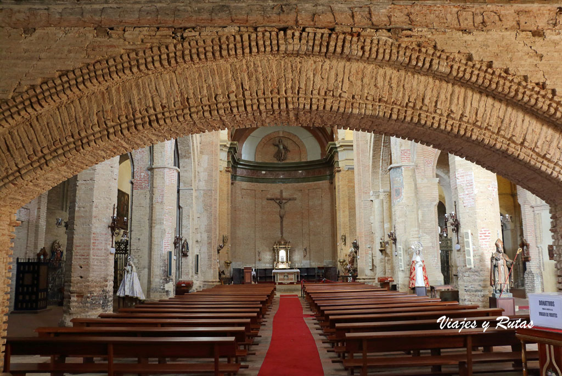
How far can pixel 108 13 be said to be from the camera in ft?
18.5

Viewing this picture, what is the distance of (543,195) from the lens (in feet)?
21.2

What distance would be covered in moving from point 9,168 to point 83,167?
840 mm

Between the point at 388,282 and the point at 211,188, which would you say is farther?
the point at 211,188

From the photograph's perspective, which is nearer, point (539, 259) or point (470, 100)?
point (470, 100)

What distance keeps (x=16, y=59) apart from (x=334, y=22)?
3.66 metres

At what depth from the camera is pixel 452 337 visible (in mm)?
5680

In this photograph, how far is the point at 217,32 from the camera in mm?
5621

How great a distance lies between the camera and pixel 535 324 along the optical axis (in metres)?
4.33

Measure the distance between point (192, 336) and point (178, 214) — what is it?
580 inches

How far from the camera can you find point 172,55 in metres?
5.57

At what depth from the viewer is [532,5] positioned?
578cm

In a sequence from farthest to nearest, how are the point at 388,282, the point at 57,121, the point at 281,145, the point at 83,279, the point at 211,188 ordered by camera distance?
the point at 281,145 → the point at 211,188 → the point at 388,282 → the point at 83,279 → the point at 57,121

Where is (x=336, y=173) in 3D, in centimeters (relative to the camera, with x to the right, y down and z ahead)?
(322, -87, 2855)

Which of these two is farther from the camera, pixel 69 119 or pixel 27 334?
pixel 27 334

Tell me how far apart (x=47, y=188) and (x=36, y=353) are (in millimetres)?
1874

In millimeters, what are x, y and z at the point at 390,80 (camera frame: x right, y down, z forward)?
(1295, -1266, 5785)

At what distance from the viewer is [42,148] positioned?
17.8ft

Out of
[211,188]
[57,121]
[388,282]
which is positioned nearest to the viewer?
[57,121]

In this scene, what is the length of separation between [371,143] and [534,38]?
41.4 ft

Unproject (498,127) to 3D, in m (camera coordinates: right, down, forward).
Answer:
(2.56, -0.72, 5.75)

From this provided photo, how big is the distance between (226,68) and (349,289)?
378 inches

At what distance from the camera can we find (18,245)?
53.3 feet
